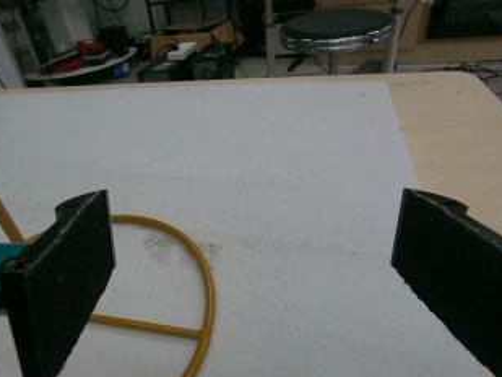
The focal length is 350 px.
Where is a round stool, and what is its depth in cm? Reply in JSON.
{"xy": [337, 31], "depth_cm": 93.0}
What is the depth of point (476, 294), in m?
0.07
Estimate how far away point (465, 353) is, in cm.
14.7
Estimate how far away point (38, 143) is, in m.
0.38
